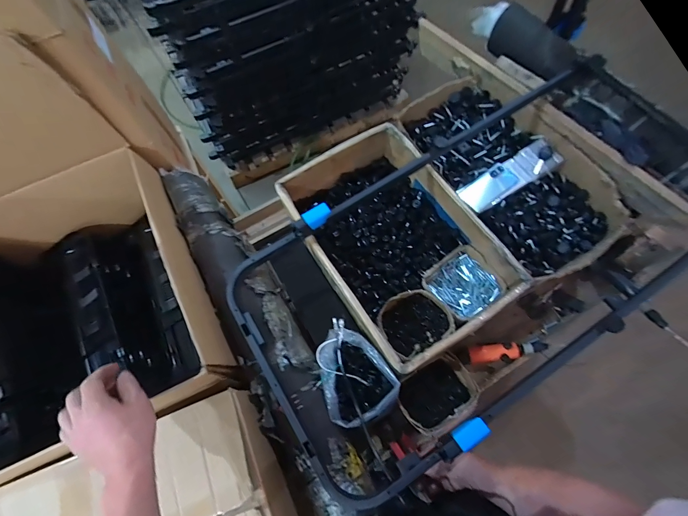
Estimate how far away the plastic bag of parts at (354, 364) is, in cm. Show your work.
Endpoints: (342, 318), (343, 428)
Physical size: about 21.3 cm
Size in the image = sqrt((343 - 342)^2 + (428 - 318)^2) = 110 px
Focal length: about 330 px
Depth = focal length * physical size / size in the image = 330 * 21.3 / 110 = 63.9 cm
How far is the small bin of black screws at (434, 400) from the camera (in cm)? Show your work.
Endpoints: (405, 416), (469, 373)
Physical size: about 17.4 cm
Size in the image = sqrt((469 - 405)^2 + (416 - 373)^2) = 77 px
Depth = focal length * physical size / size in the image = 330 * 17.4 / 77 = 74.6 cm
